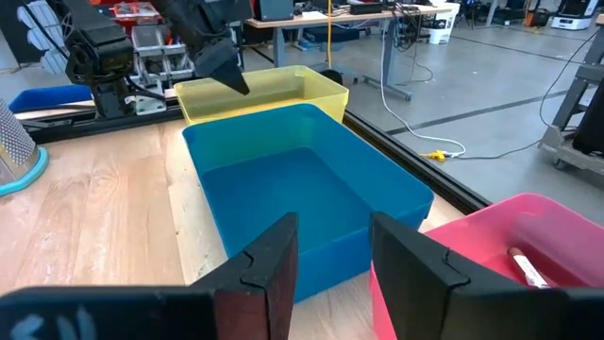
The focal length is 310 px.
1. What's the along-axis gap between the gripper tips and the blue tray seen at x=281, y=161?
The fingertips would draw level with the blue tray seen at x=281, y=161 after a forward move of 0.321m.
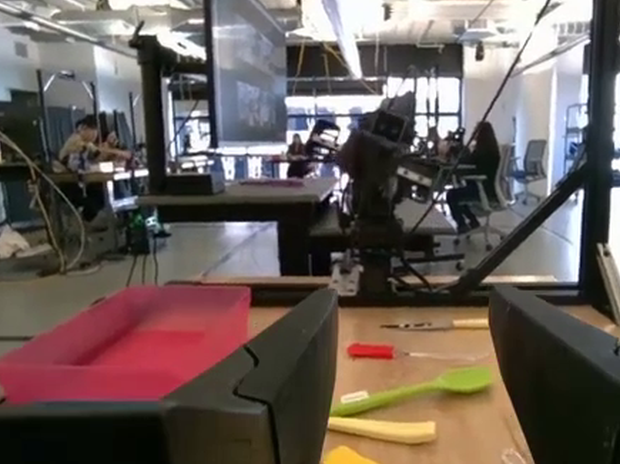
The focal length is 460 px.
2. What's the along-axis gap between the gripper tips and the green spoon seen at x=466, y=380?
The fingertips would draw level with the green spoon seen at x=466, y=380 after a forward move of 0.327m.
